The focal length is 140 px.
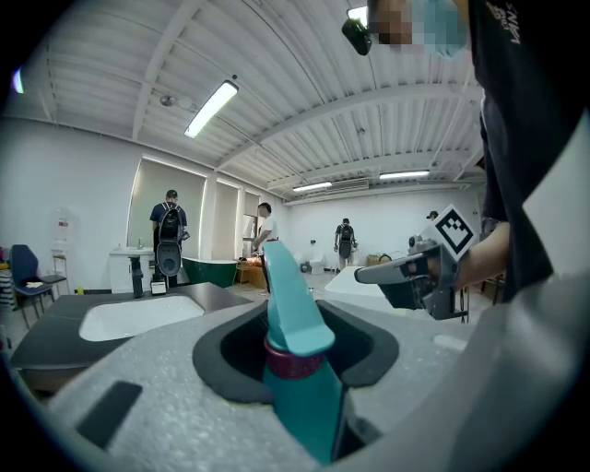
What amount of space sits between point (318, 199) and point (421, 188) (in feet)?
11.01

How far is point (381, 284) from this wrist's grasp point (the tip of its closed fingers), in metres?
0.15

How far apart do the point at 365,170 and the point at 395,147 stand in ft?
3.63

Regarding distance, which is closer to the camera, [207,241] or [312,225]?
[207,241]

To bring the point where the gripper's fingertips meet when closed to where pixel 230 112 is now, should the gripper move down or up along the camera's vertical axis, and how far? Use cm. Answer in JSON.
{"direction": "up", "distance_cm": 194.3}

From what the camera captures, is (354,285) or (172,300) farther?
(354,285)

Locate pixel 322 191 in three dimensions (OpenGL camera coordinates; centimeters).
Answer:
(93.1, 150.5, -472.5)

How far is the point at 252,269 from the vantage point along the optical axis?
297.7 cm

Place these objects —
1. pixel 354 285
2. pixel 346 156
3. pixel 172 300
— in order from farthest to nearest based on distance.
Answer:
pixel 346 156
pixel 354 285
pixel 172 300

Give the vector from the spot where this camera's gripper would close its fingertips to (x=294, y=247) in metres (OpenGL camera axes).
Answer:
(-0.056, -0.494, -5.439)

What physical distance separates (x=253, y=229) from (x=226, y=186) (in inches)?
64.62

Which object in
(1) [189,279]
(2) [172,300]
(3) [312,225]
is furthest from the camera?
(3) [312,225]

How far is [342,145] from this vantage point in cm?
245.8

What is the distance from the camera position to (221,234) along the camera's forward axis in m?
3.46

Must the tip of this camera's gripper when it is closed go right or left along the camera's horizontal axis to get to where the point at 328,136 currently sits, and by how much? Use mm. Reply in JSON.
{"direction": "right", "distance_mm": 608}

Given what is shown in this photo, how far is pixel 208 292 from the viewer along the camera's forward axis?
60.6cm

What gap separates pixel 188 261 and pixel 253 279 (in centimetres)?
141.6

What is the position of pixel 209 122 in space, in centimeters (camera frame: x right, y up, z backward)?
(-144.3, 188.1, -173.3)

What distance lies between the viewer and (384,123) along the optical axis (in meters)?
1.71

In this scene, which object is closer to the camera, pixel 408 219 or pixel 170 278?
pixel 170 278

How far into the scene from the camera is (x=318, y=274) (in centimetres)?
445.6

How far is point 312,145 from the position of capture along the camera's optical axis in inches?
99.97

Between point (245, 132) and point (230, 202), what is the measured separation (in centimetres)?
206.1

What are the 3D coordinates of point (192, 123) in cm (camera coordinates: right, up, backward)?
(-141.5, 152.1, -132.8)

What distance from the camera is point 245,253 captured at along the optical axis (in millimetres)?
4274

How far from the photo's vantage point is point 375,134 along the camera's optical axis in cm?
201.7

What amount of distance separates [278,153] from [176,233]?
2.52 metres
